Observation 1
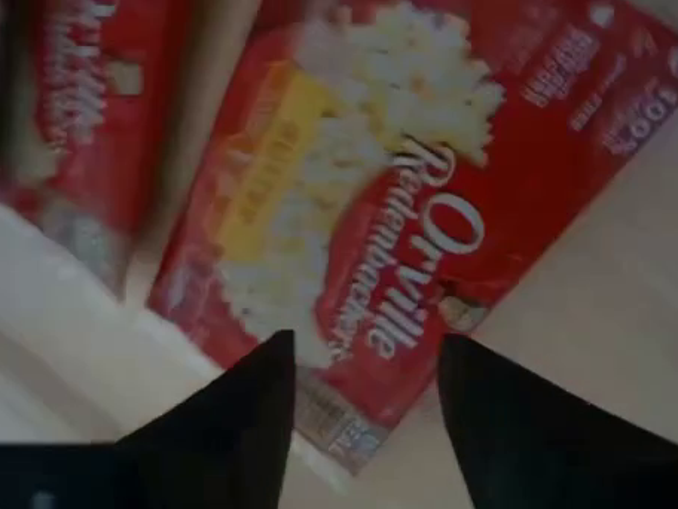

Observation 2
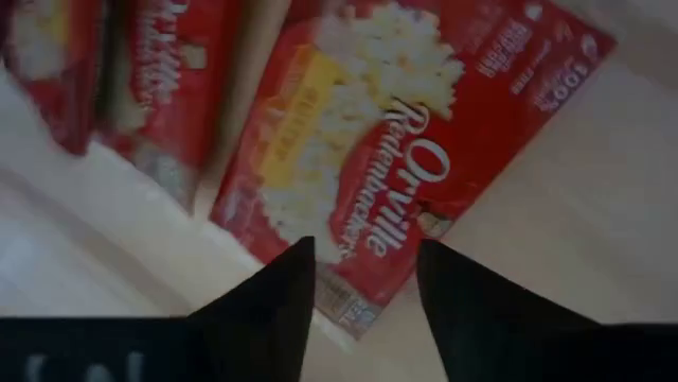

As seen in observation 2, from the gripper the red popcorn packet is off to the left.
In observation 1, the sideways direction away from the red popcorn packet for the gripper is right.
